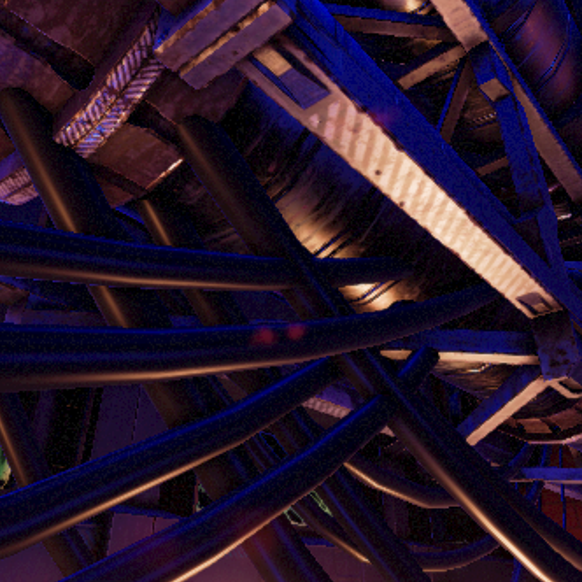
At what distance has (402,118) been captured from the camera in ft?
6.18

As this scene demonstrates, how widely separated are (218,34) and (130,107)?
0.49 meters

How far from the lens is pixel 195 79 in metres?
1.47

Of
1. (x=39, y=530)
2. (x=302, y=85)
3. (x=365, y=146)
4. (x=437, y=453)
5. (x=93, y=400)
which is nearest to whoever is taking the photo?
(x=39, y=530)

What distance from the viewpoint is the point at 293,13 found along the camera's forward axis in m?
1.30

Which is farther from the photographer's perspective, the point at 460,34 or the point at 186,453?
the point at 460,34

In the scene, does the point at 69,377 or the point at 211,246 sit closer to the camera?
the point at 69,377

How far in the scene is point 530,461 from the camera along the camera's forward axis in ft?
22.8

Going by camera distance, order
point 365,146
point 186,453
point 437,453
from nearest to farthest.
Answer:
point 186,453 → point 365,146 → point 437,453

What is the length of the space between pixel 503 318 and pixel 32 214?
4359 millimetres

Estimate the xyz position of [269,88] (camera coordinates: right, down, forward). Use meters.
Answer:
(-0.06, -0.60, 1.60)

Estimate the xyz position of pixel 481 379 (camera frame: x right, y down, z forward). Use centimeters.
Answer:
(144, 65, 425)

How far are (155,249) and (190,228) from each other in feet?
2.50

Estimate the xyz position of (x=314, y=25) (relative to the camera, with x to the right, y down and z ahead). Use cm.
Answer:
(7, -78, 157)

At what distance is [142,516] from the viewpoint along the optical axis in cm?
528

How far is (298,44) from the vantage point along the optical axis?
1.46 meters

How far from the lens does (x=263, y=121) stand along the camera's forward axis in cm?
214

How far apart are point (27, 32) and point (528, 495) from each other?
19.4 feet

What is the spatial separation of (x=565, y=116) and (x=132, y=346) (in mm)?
5147

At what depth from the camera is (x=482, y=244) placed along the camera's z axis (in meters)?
2.33

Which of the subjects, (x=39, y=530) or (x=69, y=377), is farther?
(x=39, y=530)

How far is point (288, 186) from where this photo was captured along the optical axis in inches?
92.1

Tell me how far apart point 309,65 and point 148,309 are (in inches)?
35.8
